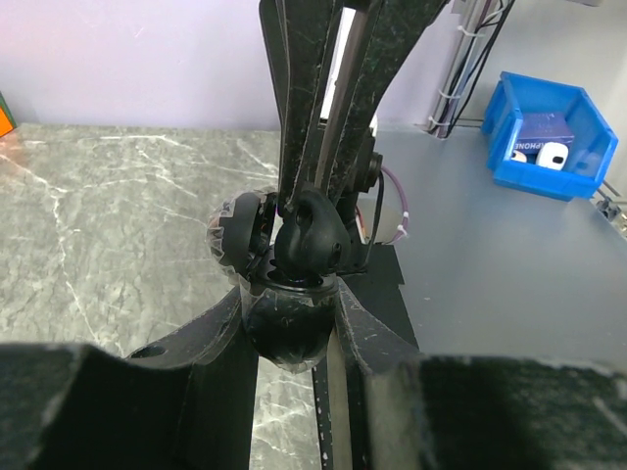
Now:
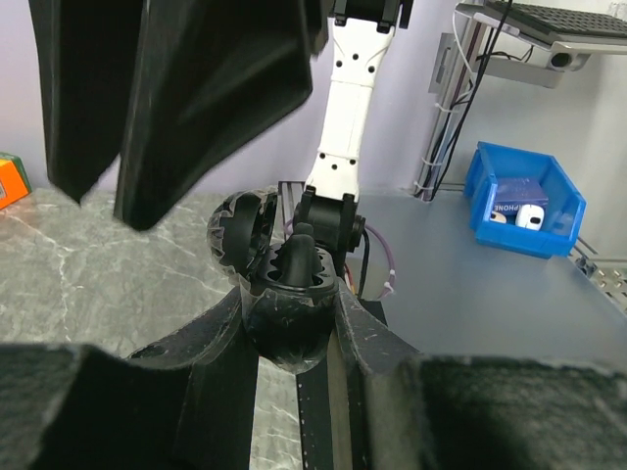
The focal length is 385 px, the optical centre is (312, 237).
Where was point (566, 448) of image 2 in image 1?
on the gripper
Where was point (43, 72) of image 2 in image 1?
moved
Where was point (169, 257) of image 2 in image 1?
[170, 198]
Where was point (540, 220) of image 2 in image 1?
[563, 160]
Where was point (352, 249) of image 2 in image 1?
[367, 189]
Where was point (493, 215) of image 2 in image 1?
[513, 154]
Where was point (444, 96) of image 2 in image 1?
[469, 17]
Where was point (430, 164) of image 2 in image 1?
[448, 96]
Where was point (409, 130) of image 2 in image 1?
[427, 58]
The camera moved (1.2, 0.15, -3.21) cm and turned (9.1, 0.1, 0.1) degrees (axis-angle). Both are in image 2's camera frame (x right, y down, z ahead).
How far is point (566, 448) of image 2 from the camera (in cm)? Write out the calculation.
In image 1: it moves with the camera, so can't triangulate
Depth ≈ 3.0 cm
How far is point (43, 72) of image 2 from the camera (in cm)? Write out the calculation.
In image 1: it moved, so can't triangulate
Depth ≈ 11.1 cm
